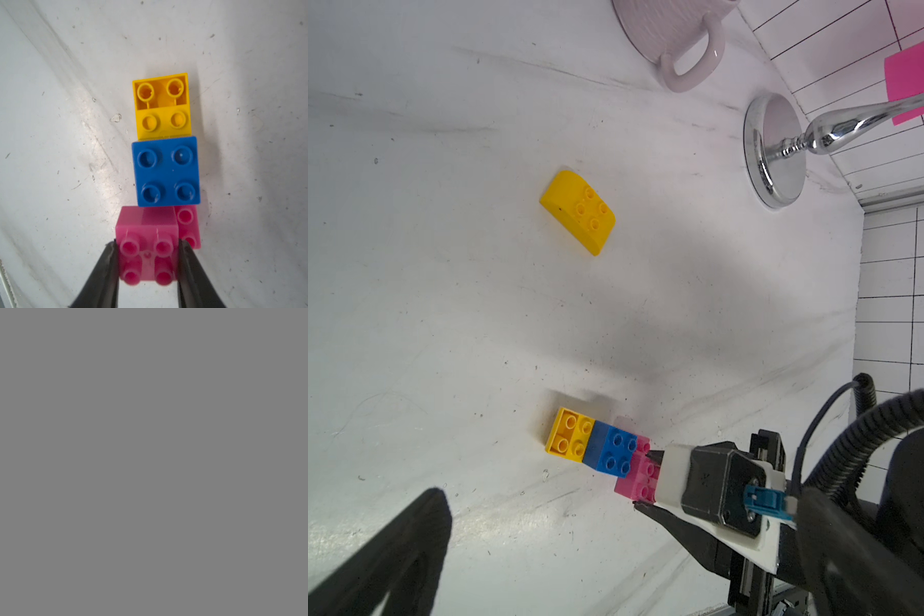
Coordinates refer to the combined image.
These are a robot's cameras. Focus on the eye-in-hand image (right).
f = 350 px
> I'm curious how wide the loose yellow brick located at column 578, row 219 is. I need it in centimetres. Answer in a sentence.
The width of the loose yellow brick located at column 578, row 219 is 3.7 cm.
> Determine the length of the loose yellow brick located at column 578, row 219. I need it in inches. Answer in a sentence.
Tip to tip, the loose yellow brick located at column 578, row 219 measures about 2.4 in.
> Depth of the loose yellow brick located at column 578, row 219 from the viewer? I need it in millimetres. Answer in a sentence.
Measured from the camera, the loose yellow brick located at column 578, row 219 is 275 mm away.
